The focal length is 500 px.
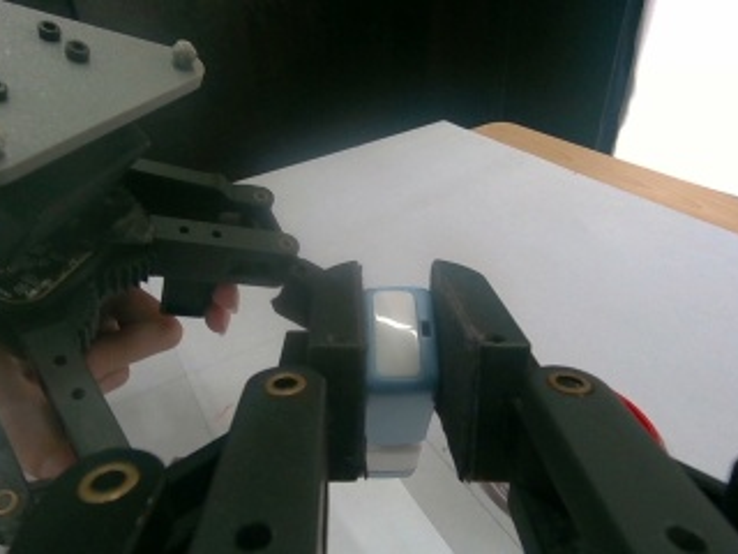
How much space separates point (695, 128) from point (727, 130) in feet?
0.26

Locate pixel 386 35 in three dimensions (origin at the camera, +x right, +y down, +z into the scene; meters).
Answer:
(0.044, -0.631, 1.308)

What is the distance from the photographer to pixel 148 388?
289 mm

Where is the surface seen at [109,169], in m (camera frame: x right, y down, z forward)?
(-0.070, -0.029, 0.132)

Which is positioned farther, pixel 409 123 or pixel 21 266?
pixel 409 123

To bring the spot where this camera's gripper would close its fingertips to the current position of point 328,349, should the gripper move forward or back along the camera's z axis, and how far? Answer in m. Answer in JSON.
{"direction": "back", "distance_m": 0.038}

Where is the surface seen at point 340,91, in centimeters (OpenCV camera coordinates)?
(-7.7, -48.9, 131.6)

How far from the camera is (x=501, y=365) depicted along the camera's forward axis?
0.239 ft

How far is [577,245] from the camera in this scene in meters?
0.38

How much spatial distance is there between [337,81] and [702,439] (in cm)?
123.6

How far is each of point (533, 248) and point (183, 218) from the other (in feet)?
0.94

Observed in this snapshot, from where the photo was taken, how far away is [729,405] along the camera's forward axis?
25.5 centimetres

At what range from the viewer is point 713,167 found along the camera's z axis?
1.50 m

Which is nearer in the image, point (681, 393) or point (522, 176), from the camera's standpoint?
point (681, 393)

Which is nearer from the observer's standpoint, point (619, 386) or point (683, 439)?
point (683, 439)

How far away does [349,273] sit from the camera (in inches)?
3.83

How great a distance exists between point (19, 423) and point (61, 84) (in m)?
0.08

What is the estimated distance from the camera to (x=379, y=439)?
3.79 inches

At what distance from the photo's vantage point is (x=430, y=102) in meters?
1.47

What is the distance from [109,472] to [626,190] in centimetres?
52.2

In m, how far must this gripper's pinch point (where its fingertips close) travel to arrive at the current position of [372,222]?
0.32

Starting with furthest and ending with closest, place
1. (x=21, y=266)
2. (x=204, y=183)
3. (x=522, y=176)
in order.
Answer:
1. (x=522, y=176)
2. (x=204, y=183)
3. (x=21, y=266)

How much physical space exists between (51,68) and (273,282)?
8.3 cm

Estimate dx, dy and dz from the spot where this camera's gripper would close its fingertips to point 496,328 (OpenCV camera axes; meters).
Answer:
(0.014, 0.001, -0.036)

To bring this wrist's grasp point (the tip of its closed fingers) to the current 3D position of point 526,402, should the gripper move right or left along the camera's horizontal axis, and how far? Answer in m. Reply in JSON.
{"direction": "right", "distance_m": 0.017}

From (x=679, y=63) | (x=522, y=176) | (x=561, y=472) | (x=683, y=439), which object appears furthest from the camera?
(x=679, y=63)

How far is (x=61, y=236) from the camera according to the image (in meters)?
0.13
